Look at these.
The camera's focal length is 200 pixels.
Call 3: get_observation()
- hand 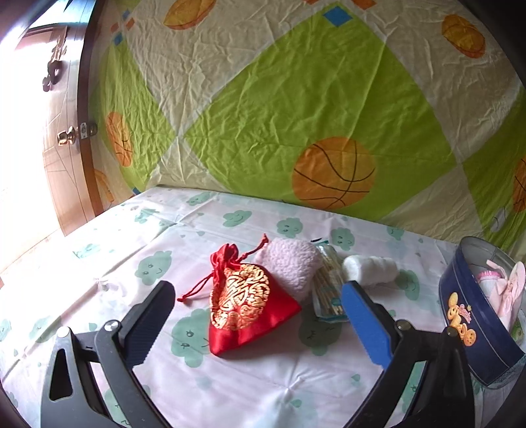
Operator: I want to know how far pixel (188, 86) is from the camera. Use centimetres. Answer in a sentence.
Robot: In this image, the depth of pixel (188, 86) is roughly 31.1 cm.
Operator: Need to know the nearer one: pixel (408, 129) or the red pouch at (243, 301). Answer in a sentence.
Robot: Checking pixel (408, 129) against the red pouch at (243, 301), the one with less depth is the red pouch at (243, 301).
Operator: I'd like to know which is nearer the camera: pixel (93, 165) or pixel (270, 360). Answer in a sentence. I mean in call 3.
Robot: Between pixel (93, 165) and pixel (270, 360), the one more in the foreground is pixel (270, 360).
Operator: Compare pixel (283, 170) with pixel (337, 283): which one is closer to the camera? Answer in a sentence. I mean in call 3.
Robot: Of pixel (283, 170) and pixel (337, 283), the one in front from the camera's view is pixel (337, 283).
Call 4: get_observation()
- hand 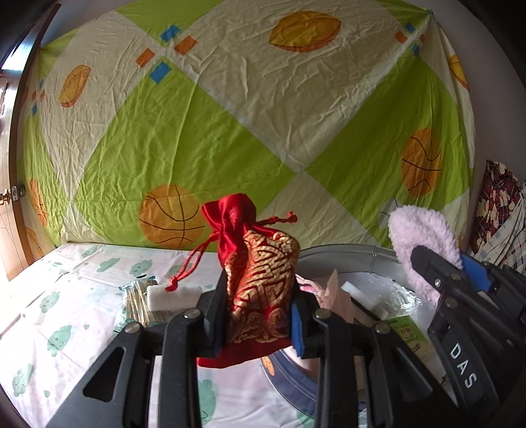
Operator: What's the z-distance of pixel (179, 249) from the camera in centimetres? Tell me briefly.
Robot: The depth of pixel (179, 249) is 41.9 cm.
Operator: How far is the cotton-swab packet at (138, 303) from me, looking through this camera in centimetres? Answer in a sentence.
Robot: The cotton-swab packet at (138, 303) lies at roughly 23.1 cm from the camera.
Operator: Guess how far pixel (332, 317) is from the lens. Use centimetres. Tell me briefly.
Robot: Pixel (332, 317) has a depth from the camera of 7.5 cm.
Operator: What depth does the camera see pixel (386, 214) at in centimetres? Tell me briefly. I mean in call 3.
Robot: Pixel (386, 214) appears at a camera distance of 33.7 cm.
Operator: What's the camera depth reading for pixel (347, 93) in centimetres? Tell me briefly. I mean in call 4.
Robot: The range from the camera to pixel (347, 93) is 27.8 cm.
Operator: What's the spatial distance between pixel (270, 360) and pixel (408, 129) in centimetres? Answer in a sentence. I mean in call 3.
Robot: The direct distance between pixel (270, 360) and pixel (408, 129) works out to 36.2 cm.
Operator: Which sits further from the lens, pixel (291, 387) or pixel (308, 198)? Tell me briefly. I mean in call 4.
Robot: For pixel (308, 198) versus pixel (291, 387), the deeper object is pixel (308, 198).
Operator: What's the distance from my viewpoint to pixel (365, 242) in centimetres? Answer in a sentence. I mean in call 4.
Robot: The estimated depth of pixel (365, 242) from the camera is 39.1 cm.
